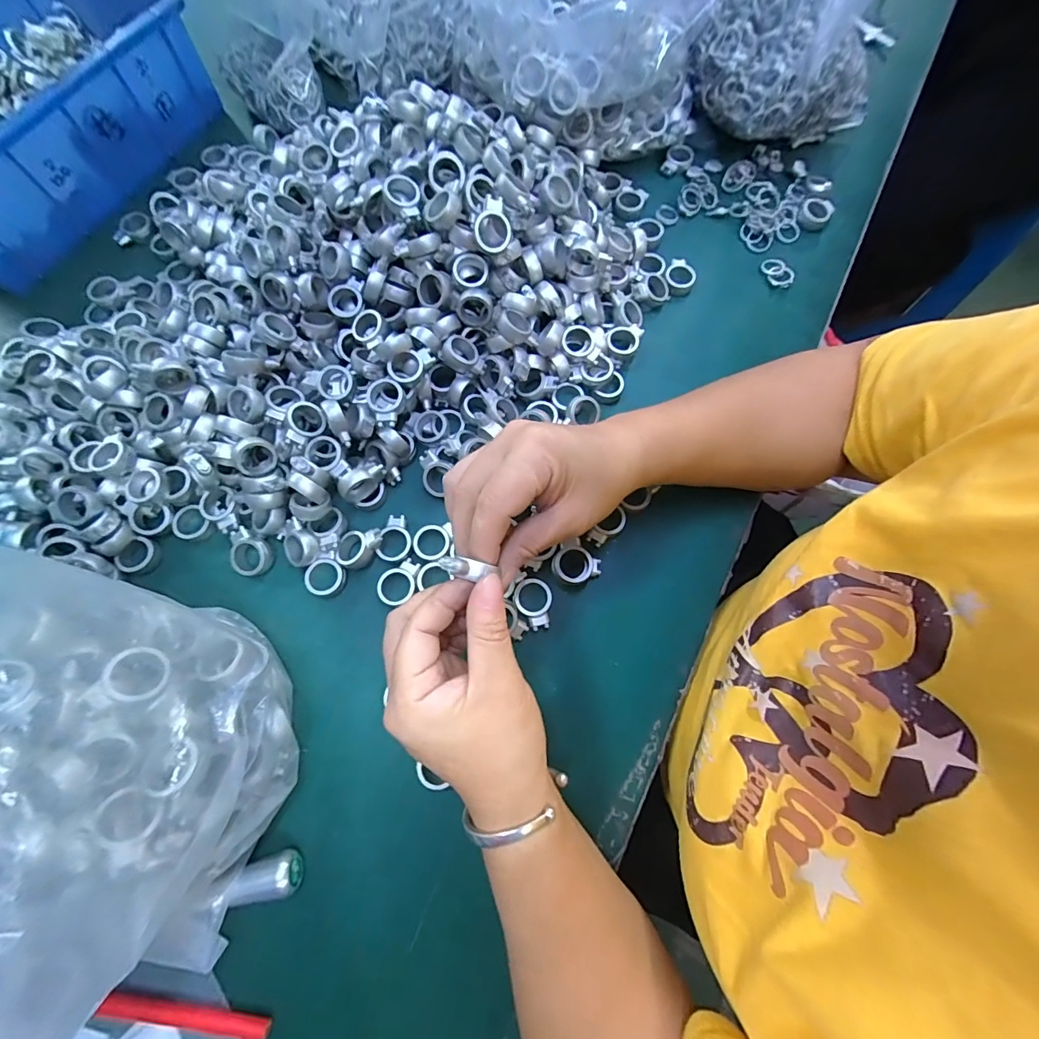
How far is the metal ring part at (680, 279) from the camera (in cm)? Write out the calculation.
Endpoints: (680, 259), (680, 295)
Physical size ≈ 3.2 cm
Apparent size = 295 − 259 = 36 px
Focal length ≈ 450 px
Depth = focal length × physical size ÷ apparent size = 450 × 3.2 ÷ 36 = 40.0 cm
